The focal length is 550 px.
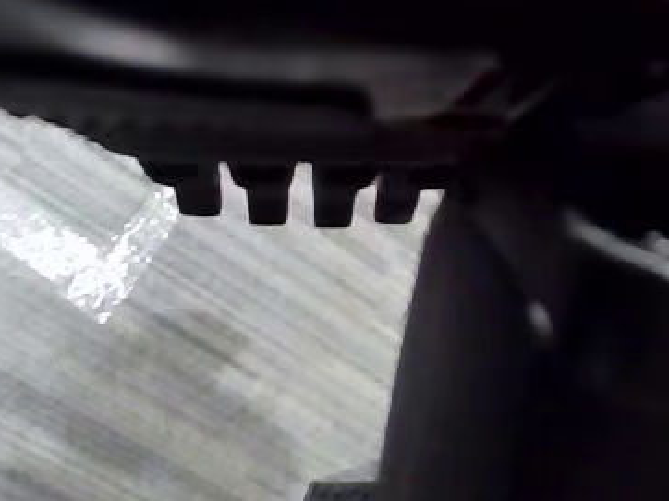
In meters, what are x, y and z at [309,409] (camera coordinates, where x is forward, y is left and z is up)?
(0.701, 0.033, -0.204)

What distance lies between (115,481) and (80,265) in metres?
0.23

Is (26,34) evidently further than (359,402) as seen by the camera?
No

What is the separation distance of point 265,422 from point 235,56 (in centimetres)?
65.9

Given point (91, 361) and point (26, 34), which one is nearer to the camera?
point (26, 34)

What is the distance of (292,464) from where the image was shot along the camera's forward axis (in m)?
0.67

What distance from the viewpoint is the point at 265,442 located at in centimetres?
65.6

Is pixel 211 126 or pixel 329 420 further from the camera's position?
pixel 329 420

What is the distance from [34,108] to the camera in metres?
0.06

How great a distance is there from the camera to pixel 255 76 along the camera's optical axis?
53mm

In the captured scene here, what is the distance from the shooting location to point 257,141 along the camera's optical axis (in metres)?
0.07

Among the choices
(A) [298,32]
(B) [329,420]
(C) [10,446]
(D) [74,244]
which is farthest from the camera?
(B) [329,420]

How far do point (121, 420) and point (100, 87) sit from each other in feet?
1.94

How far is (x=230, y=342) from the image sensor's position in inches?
26.35

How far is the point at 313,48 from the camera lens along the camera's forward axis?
5.0cm

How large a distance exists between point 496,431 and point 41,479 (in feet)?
1.94

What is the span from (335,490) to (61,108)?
60.8cm

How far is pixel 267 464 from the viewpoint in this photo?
64.8 cm

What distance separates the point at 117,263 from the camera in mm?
621

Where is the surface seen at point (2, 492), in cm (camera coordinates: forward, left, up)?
(50.0, 30.8, -22.5)

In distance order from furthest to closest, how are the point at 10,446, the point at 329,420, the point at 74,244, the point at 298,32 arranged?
the point at 329,420 > the point at 74,244 > the point at 10,446 > the point at 298,32

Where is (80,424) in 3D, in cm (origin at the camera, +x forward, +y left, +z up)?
(55.2, 25.9, -17.8)

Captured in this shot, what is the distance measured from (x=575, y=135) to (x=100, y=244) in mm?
632
